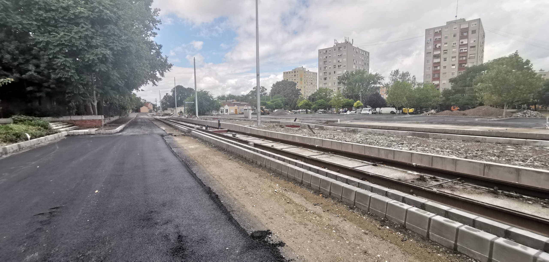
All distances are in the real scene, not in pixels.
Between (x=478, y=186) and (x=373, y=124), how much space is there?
15112mm

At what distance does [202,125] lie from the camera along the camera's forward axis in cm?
2511

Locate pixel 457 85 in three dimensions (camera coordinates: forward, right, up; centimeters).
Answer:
(5416, 4227, 1045)

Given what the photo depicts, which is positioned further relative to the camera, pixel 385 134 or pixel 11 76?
pixel 11 76

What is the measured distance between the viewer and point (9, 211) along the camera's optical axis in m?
3.87

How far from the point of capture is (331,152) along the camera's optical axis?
8.38 metres

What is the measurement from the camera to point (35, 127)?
44.3 feet

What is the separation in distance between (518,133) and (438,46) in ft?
242

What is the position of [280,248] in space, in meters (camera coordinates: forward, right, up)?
(2.88, 0.08, -1.45)

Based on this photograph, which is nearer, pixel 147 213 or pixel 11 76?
pixel 147 213

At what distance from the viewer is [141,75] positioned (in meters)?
25.8

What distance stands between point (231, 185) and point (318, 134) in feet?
28.2

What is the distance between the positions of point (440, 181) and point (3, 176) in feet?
34.5

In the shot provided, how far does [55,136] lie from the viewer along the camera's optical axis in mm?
14203

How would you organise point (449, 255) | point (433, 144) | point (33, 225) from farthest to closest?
point (433, 144), point (33, 225), point (449, 255)

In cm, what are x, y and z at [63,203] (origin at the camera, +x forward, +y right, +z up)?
(424, -383, -131)

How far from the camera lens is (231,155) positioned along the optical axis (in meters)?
8.96

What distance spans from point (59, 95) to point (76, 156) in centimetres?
1749

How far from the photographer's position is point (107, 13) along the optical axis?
56.5 feet

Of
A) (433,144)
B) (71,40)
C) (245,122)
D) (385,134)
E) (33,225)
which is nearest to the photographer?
(33,225)

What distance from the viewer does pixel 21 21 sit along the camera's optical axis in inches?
613

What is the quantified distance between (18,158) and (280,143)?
990cm

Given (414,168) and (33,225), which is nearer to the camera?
(33,225)
